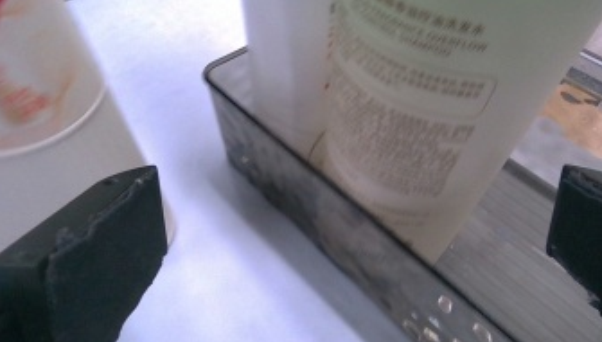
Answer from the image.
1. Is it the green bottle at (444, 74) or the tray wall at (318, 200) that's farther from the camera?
the tray wall
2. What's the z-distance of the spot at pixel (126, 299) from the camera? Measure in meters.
about 0.07 m
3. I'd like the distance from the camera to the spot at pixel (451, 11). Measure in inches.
about 3 in
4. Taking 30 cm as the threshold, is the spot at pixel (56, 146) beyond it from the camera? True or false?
false
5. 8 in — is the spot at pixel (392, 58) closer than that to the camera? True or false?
true
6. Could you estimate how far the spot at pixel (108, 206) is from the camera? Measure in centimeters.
about 7 cm
